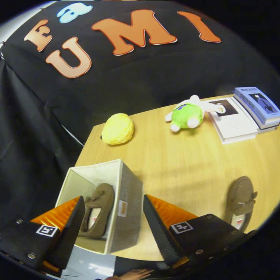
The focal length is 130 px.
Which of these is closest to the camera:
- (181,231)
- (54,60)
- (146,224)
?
(181,231)

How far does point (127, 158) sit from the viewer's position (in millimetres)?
525

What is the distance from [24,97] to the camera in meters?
0.621

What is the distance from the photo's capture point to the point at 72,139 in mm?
1020

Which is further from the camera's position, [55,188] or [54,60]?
[55,188]

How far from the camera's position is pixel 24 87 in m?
0.603

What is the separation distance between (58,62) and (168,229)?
991 millimetres

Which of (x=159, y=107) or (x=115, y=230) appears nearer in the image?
(x=115, y=230)

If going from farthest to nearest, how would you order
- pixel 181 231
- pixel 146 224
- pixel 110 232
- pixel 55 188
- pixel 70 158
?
1. pixel 70 158
2. pixel 55 188
3. pixel 146 224
4. pixel 110 232
5. pixel 181 231

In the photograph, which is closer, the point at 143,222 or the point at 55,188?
the point at 143,222

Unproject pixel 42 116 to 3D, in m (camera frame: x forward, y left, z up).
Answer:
(0.757, 0.732, 0.220)

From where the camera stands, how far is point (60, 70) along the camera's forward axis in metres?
0.611

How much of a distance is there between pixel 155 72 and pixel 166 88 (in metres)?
0.121

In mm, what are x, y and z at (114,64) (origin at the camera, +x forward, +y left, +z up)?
(590, 112, 487)

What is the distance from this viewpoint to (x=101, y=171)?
329mm

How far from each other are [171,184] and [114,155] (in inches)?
12.24

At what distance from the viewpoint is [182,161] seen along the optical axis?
0.421m

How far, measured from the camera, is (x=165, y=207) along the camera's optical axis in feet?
0.370

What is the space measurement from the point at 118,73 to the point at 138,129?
1.283 feet

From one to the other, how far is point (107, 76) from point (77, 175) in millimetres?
643

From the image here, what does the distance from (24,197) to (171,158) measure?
3.085 feet

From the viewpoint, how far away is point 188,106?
42.8 cm

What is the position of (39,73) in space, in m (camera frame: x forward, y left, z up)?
(0.598, 0.697, 0.596)
